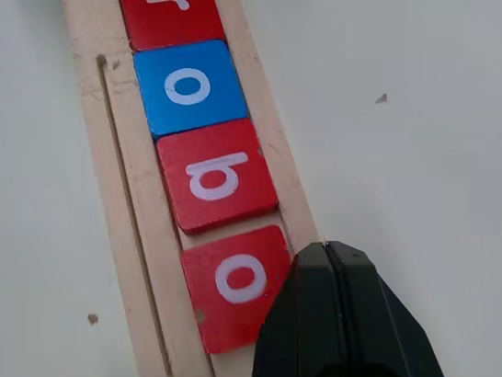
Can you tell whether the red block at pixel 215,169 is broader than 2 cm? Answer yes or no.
yes
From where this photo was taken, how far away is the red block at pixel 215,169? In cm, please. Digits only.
11.0
